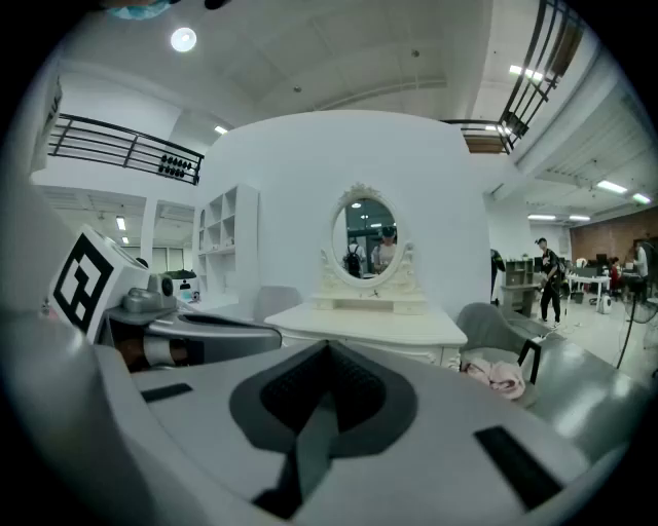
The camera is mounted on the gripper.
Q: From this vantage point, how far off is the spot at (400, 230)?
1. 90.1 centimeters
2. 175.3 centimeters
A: 1
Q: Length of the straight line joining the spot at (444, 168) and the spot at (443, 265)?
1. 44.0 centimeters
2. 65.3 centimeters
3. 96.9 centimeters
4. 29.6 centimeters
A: 2
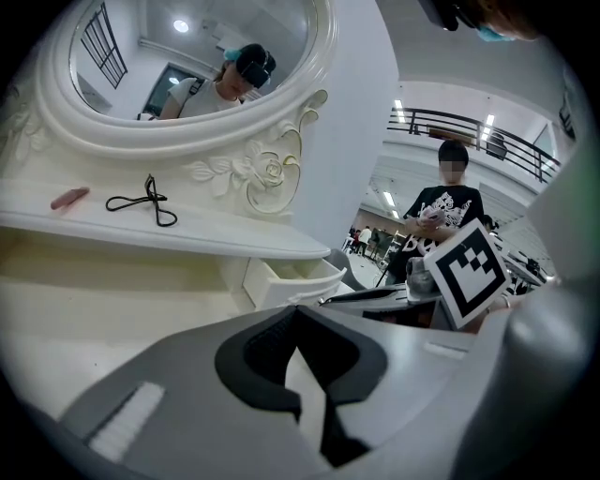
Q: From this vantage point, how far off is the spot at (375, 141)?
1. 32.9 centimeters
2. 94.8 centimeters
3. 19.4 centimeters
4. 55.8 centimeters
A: 4
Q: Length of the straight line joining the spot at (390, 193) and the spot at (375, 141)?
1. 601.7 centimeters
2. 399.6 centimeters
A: 2
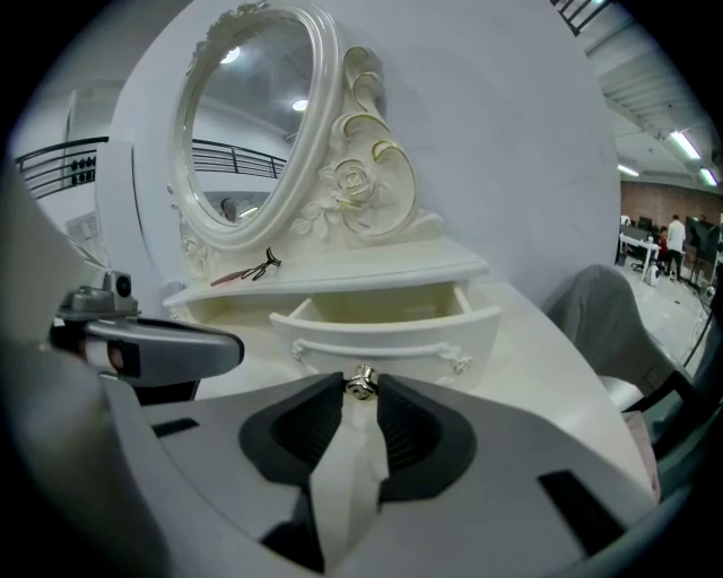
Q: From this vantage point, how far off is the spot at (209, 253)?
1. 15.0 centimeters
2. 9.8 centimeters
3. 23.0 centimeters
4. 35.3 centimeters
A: 4
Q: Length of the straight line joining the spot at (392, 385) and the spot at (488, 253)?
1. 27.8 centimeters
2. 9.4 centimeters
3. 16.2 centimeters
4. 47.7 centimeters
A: 1
